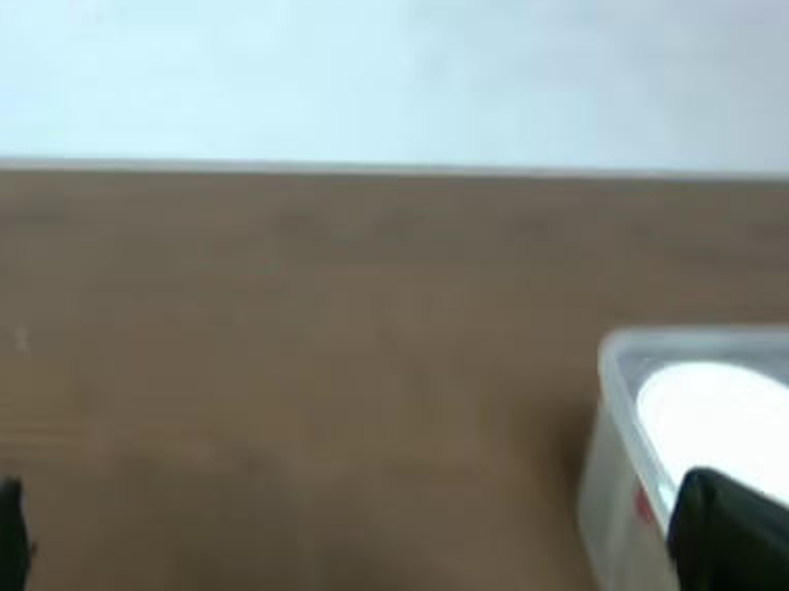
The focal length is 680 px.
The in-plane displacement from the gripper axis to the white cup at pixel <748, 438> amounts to 155 mm right and 96 mm down.
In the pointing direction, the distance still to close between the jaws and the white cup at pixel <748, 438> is 128 mm.
